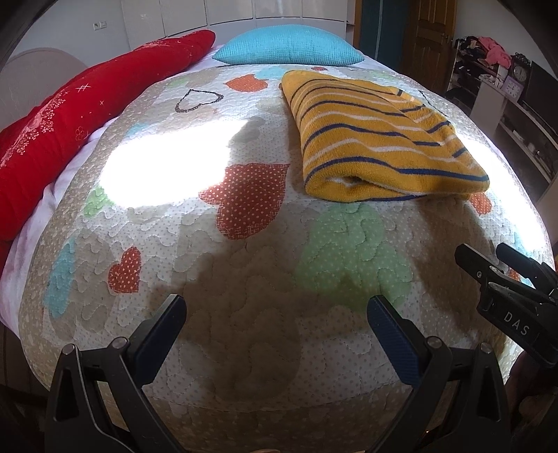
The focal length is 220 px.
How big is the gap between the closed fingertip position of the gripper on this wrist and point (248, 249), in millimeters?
40

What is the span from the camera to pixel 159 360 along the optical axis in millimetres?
72

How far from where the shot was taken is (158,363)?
0.070 metres

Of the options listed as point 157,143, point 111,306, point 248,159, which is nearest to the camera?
point 111,306

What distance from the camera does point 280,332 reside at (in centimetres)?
12.3

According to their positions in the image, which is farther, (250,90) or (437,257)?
(250,90)

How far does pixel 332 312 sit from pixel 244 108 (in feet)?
1.041

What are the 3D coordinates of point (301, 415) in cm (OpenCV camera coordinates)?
(1.5, 11.0, 9.4)

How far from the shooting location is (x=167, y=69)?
50.7 centimetres

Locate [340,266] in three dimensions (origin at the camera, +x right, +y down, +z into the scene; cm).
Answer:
(4.5, 2.3, 14.5)

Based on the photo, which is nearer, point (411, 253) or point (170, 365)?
point (170, 365)

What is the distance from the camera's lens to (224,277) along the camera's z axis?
0.475ft

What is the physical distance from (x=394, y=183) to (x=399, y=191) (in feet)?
0.042

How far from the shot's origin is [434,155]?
0.153 metres

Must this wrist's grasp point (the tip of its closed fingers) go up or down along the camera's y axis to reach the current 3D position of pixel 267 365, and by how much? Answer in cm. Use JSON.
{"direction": "down", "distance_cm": 4.5}

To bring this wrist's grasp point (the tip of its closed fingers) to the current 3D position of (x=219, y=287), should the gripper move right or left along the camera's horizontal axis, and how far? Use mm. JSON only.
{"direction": "left", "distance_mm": 39}

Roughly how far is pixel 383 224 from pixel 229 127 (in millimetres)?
234

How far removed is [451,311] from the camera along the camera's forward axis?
0.120 metres

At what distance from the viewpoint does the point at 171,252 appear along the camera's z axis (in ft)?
0.518

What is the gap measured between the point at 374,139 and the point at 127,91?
0.624m

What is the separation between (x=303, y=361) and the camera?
0.113 metres

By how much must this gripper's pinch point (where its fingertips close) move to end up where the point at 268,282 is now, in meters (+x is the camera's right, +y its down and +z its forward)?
(-0.005, -0.002, 0.011)

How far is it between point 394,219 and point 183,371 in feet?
0.654

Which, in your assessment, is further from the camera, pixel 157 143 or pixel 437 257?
pixel 157 143

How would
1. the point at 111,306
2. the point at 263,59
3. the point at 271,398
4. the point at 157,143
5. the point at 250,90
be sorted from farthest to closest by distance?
1. the point at 263,59
2. the point at 250,90
3. the point at 157,143
4. the point at 111,306
5. the point at 271,398

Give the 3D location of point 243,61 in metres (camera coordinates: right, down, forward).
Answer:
(-0.093, -0.486, 0.457)

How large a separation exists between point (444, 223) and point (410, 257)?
2.62 inches
